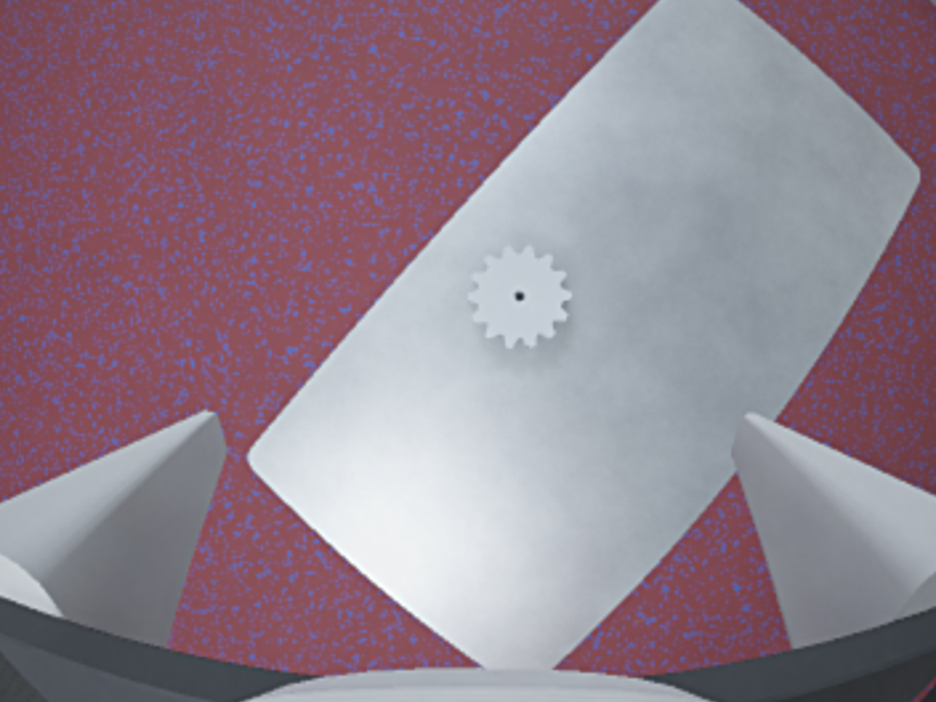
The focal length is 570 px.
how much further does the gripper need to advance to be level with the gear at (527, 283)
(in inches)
That'd be 7.0 inches.
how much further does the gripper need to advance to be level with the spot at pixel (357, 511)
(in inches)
That'd be 5.3 inches.
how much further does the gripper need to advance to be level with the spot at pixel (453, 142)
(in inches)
That'd be 9.4 inches.
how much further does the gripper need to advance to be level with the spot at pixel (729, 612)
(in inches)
That'd be 3.7 inches.
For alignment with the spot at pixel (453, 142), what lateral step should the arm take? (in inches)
0.6 inches left.
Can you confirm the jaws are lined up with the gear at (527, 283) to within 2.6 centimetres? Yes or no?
no
